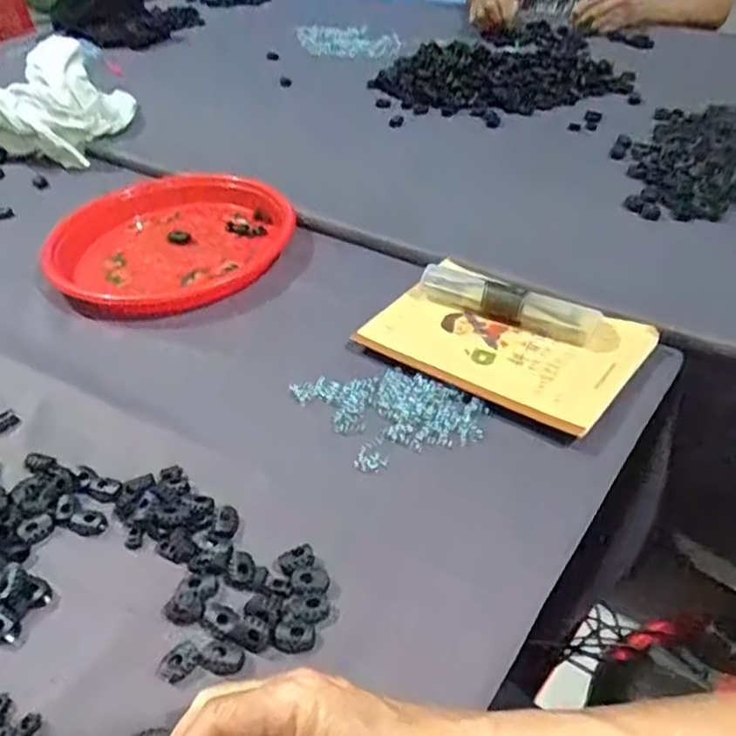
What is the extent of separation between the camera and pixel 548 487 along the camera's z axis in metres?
0.473

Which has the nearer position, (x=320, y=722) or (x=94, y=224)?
(x=320, y=722)

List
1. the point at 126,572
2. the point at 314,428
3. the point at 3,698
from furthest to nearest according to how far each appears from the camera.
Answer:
the point at 314,428, the point at 126,572, the point at 3,698

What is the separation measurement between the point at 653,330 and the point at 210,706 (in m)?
0.438

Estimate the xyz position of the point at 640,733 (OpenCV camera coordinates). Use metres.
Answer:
(0.121, 0.163, 0.302)

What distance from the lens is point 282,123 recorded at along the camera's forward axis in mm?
1429

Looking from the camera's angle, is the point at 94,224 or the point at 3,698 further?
the point at 94,224

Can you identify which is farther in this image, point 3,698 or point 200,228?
point 200,228

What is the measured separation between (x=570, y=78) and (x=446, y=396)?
715 millimetres

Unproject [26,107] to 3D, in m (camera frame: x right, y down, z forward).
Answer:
(-0.465, -0.355, 0.926)

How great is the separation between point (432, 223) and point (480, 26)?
0.375m

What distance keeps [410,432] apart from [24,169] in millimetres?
759

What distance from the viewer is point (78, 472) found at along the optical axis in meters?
0.487

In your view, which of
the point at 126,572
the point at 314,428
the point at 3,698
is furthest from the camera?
the point at 314,428

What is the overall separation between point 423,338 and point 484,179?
63.9cm

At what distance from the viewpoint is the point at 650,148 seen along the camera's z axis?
0.839 m

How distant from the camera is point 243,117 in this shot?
4.822 ft

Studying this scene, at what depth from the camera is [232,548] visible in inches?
16.83

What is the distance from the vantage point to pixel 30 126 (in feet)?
2.992

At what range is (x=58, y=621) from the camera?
40.4cm

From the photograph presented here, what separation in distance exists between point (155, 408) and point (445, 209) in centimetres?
89.2

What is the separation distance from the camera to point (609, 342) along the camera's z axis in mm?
550

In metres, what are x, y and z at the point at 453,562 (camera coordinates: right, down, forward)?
(0.060, 0.137, 0.478)
